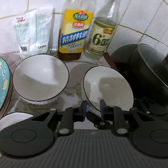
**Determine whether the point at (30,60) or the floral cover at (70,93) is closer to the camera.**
the point at (30,60)

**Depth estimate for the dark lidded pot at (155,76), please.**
21.6 cm

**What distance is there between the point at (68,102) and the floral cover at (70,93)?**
2.5 cm

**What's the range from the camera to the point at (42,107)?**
20.0 cm

